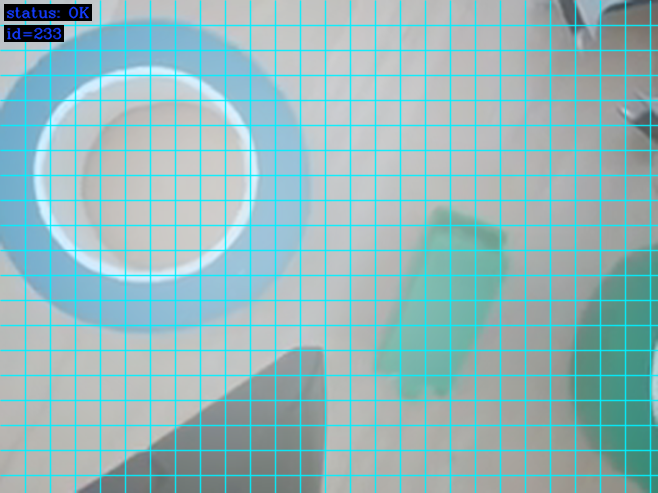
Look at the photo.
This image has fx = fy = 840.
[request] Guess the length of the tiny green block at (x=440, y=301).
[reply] roughly 1.6 inches
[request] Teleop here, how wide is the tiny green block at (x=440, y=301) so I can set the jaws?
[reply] roughly 0.7 inches
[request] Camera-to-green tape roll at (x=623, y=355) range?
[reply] roughly 6.7 inches
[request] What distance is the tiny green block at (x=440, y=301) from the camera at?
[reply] roughly 6.6 inches
